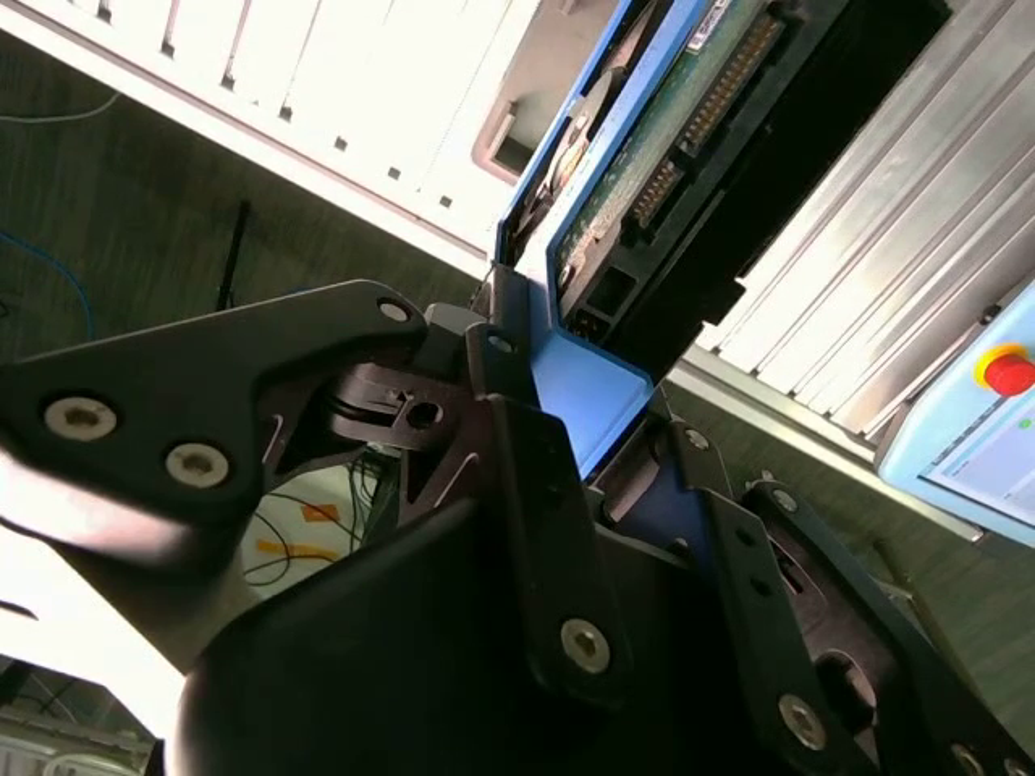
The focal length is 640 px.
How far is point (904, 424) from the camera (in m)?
0.489
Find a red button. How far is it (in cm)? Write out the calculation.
Position in the image: (1011, 372)
Endpoints: (1009, 354), (1009, 395)
Size in pixels = 395 − 354 = 41 px
Physical size ≈ 2.8 cm
Distance = focal length × physical size ÷ size in pixels = 640 × 2.8 ÷ 41 = 43.7 cm
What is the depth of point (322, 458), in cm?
11.0
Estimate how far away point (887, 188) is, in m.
0.435
